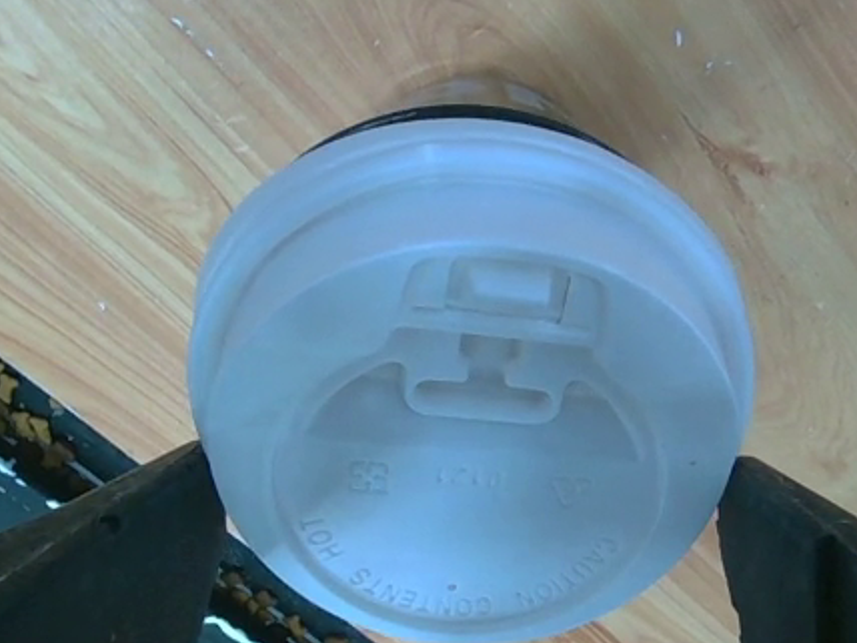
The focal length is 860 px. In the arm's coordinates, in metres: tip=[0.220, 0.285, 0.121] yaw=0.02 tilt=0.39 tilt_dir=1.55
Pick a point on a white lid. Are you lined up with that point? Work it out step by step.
White lid: at (473, 345)
Spot straight below the gripper: (469, 463)
Gap right in the image ≈ 0.003 m
Gap up in the image ≈ 0.038 m
Image right, in the arm's axes = (cos(yaw), sin(yaw)) = (cos(0.02), sin(0.02)) = (1.000, 0.020)
Image up, in the arm's axes = (-sin(yaw), cos(yaw)) = (-0.020, 1.000)
Move = gap right * image right + gap up * image up = 0.003 * (1.000, 0.020) + 0.038 * (-0.020, 1.000) = (0.002, 0.038) m
Target = tip + move = (0.220, 0.285) + (0.002, 0.038) = (0.222, 0.323) m
Distance to move = sqrt(0.002^2 + 0.038^2) = 0.038 m
Lined up (within 0.02 m)? 0.038 >= 0.02, so no
